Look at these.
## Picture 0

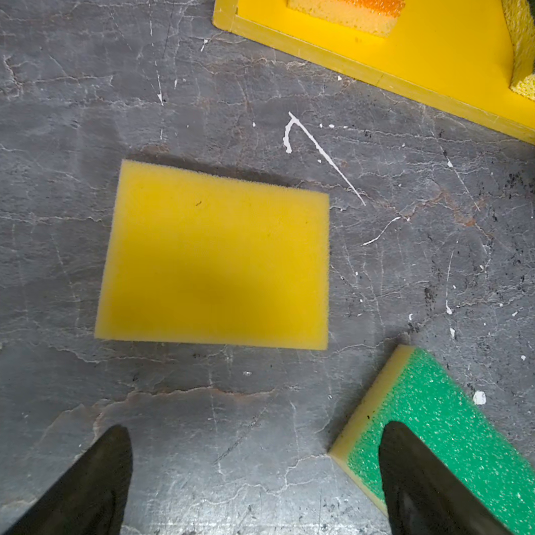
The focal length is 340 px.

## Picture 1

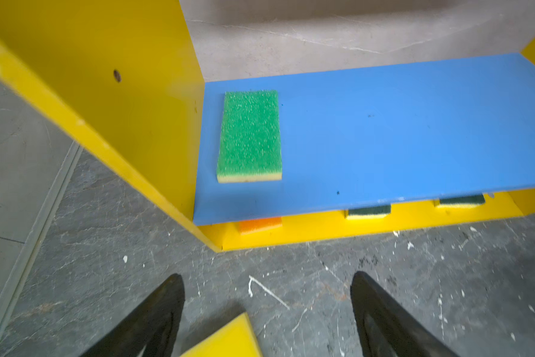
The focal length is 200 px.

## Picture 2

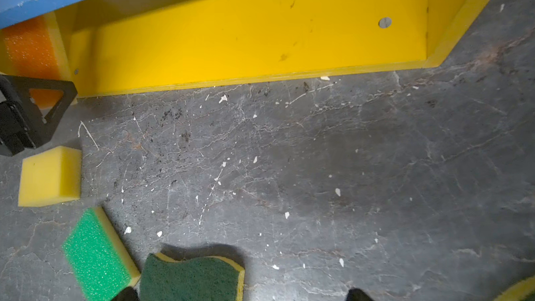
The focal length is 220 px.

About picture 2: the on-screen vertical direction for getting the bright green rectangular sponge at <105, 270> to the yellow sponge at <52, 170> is up
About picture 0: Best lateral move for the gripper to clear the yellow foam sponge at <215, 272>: right.
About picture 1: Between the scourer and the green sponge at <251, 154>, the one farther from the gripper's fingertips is the scourer.
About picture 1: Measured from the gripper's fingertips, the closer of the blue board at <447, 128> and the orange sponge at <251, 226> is the orange sponge.
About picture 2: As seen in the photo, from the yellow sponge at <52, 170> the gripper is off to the right.
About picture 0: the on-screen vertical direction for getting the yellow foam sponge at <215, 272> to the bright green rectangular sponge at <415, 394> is down
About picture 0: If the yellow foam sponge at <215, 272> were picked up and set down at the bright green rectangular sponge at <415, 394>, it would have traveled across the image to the right.
